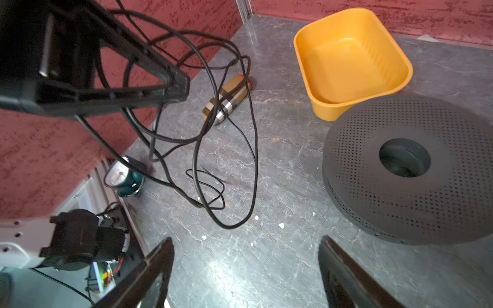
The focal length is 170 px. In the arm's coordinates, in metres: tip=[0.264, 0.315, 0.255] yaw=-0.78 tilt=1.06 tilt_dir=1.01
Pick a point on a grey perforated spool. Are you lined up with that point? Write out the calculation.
Grey perforated spool: at (411, 171)
Spot straight below the gripper: (295, 257)
Error right in the picture ≈ 0.190 m
Error up in the picture ≈ 0.101 m
Picture right, in the arm's axes = (cos(yaw), sin(yaw)) = (cos(-0.78), sin(-0.78)) = (0.711, -0.703)
Picture up, in the arm's axes = (-sin(yaw), cos(yaw)) = (0.703, 0.711)
Move = error right · picture right + error up · picture up = 0.190 · (0.711, -0.703) + 0.101 · (0.703, 0.711) = (0.206, -0.062) m
Goal = tip + move = (0.264, 0.315) + (0.206, -0.062) = (0.470, 0.253) m
Distance to move = √(0.206² + (-0.062)²) = 0.215 m
Lined up (within 0.02 m)? 0.215 ≥ 0.02, so no
